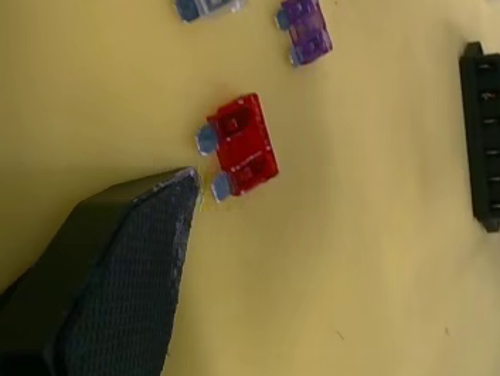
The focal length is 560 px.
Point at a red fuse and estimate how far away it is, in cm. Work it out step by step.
Pixel: (235, 132)
Edge pixels: (222, 107), (250, 189)
Size in the image = sqrt((250 - 222)^2 + (189 - 107)^2) = 87 px
Physical size ≈ 1.7 cm
Depth = focal length * physical size / size in the image = 560 * 1.7 / 87 = 10.9 cm
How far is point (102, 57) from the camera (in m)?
0.087
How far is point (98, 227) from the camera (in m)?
0.069
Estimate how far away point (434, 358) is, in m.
0.218
